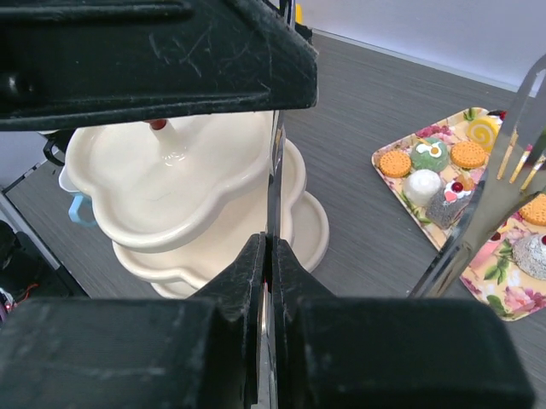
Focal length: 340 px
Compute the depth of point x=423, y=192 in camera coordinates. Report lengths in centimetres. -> around 46.8 centimetres
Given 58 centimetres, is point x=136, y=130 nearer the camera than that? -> yes
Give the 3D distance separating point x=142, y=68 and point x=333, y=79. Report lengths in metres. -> around 0.640 metres
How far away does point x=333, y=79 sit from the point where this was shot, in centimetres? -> around 66.5 centimetres
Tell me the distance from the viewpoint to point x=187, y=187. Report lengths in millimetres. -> around 283 millimetres
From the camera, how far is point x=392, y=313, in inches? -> around 1.3 inches
